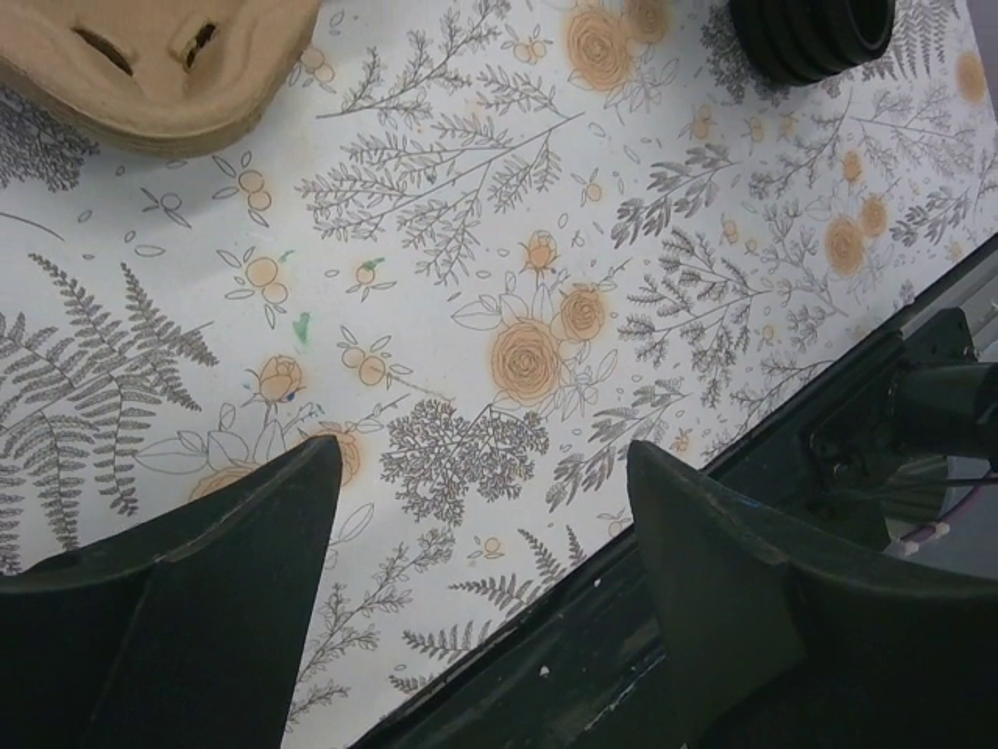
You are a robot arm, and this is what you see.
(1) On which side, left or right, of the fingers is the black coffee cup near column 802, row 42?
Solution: right
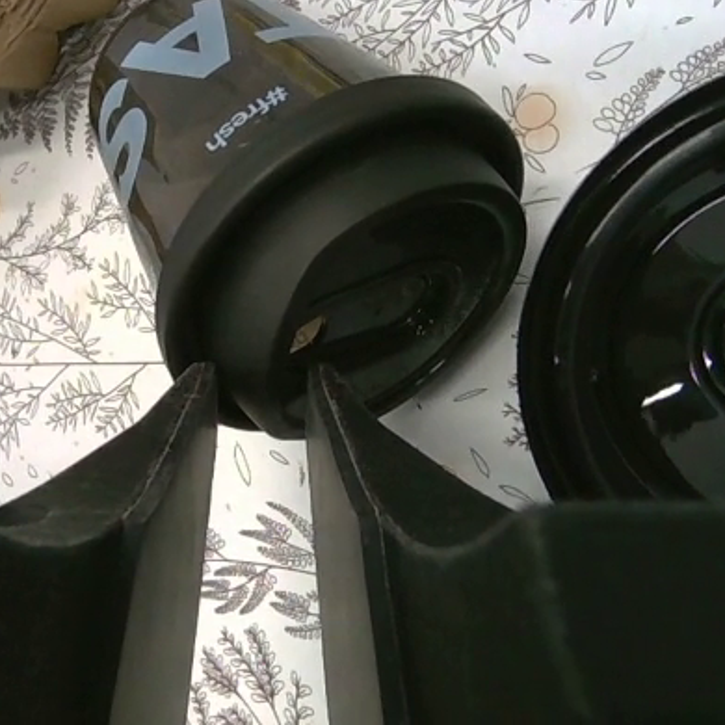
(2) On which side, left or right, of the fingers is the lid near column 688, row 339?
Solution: right
